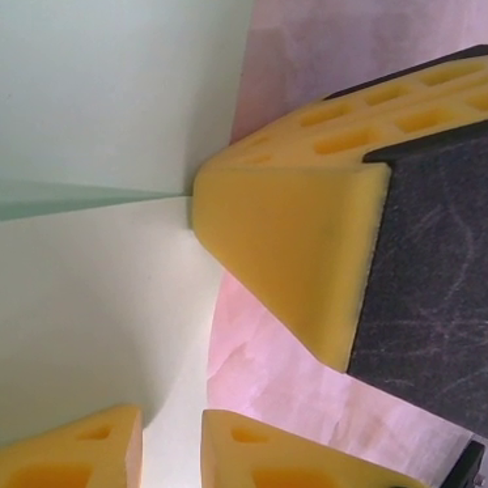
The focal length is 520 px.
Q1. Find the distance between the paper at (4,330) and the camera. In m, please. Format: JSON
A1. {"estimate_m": 0.08}

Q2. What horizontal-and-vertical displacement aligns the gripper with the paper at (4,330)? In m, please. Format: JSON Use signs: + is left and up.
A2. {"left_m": 0.03, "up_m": 0.02}

